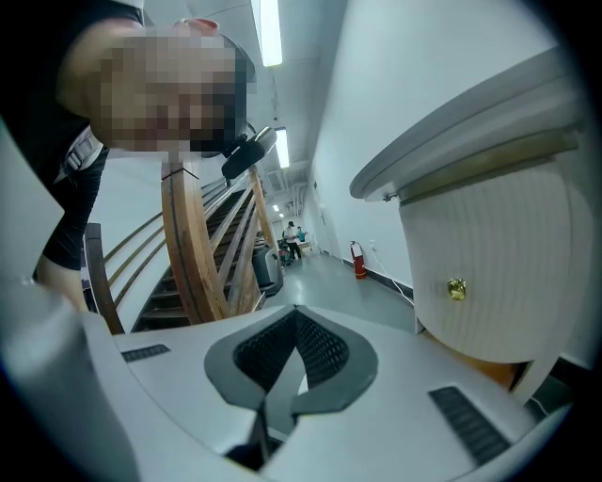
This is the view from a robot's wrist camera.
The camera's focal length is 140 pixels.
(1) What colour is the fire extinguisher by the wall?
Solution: Red.
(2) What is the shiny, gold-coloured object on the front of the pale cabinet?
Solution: It is a knob for opening the cabinet.
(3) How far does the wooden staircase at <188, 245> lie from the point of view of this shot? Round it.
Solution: 0.5 m.
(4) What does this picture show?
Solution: A wide-angle view from a gripper shows a person leaning in at the left, a staircase with wooden railings, a pale cabinet on the right and a long hallway with people in the distance.
